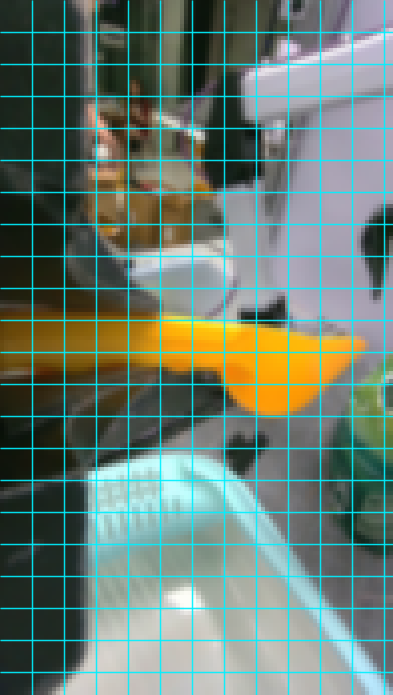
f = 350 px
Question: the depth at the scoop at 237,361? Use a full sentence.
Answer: In camera coordinates, the scoop at 237,361 has a depth of 16.6 cm.

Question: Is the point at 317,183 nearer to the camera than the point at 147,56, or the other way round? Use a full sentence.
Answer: Checking the point at 147,56 against the point at 317,183, the one with less depth is the point at 317,183.

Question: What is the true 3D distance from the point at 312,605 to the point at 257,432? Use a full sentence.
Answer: The segment joining the point at 312,605 and the point at 257,432 has a length of 31.4 cm.

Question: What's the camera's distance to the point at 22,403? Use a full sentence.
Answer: Seen from the camera, the point at 22,403 lies at a depth of 6.1 cm.

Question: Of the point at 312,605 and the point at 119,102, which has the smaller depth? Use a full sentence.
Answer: For the point at 312,605 versus the point at 119,102, closer to the camera is the point at 312,605.

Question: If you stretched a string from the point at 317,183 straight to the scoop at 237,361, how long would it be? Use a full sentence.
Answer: The point at 317,183 and the scoop at 237,361 are 77.1 cm apart.

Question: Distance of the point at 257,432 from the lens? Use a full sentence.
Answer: The z-distance from the camera to the point at 257,432 is 56.4 cm.

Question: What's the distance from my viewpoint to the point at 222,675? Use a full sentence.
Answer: The photo places the point at 222,675 at a depth of 32.0 cm.

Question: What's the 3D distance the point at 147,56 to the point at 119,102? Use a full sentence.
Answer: The point at 119,102 lies at a distance from the point at 147,56 of about 68.6 cm.

